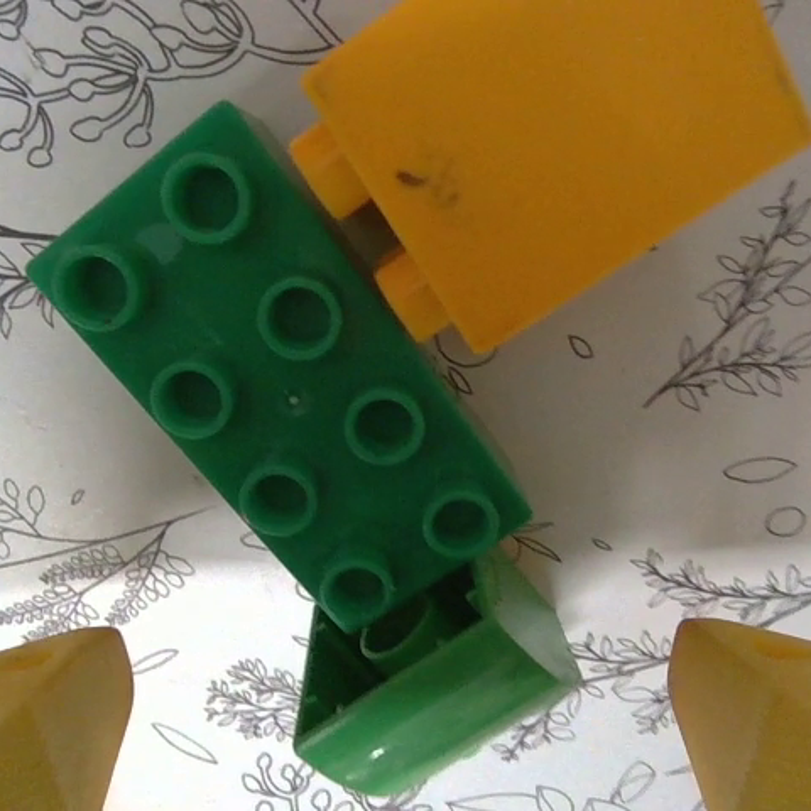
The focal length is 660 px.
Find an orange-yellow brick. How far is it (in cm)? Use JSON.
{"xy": [558, 152], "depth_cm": 6.1}
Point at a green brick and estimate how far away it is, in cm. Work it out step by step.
Pixel: (279, 364)
Endpoints: (127, 181), (455, 567)
Size in pixels = √((455 − 127)² + (567 − 181)²) = 507 px
Real size ≈ 6.1 cm
Distance = focal length × real size / size in pixels = 660 × 6.1 / 507 = 7.9 cm
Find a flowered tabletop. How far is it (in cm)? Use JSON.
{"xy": [794, 507], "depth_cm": 10.8}
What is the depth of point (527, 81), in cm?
5.9
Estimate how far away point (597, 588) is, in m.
0.112
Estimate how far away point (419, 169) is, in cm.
6.2
